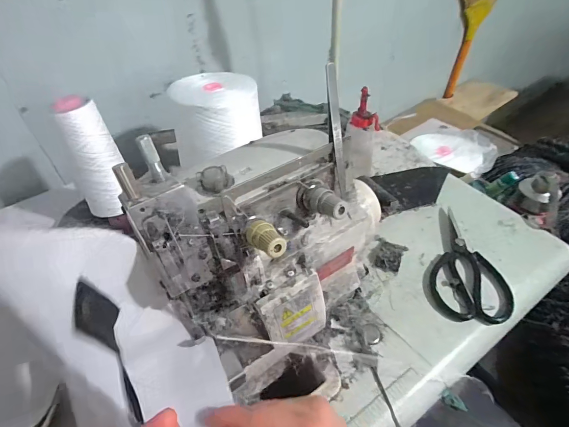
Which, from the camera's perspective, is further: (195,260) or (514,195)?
(514,195)

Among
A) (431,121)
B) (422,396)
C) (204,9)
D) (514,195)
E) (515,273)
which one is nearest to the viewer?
(422,396)

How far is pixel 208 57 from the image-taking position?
0.693 metres

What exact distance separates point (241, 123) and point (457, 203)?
0.350 metres

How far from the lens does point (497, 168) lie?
2.575 feet

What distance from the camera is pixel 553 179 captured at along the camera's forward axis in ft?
1.700

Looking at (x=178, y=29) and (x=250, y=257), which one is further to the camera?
(x=178, y=29)

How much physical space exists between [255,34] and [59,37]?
367 millimetres

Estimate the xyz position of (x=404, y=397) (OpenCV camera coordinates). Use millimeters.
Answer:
(130, 199, 374)

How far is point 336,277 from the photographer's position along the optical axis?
426 mm

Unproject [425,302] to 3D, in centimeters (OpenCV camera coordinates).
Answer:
(18.2, 11.4, 44.5)

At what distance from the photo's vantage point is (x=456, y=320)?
42.5 cm

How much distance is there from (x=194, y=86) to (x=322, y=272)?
0.326 m

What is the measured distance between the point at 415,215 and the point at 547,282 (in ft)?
0.629

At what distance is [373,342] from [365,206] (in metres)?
0.163

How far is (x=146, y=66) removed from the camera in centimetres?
63.7

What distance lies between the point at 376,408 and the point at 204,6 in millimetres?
693

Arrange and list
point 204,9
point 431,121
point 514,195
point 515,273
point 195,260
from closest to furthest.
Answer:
point 195,260, point 515,273, point 514,195, point 204,9, point 431,121

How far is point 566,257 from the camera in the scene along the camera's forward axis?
0.481 meters

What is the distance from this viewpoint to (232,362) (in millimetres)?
300

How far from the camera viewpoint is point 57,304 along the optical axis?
0.606 feet

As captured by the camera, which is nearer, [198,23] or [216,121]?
[216,121]

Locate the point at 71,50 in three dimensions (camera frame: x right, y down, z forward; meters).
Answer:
(-0.347, -0.266, 0.566)
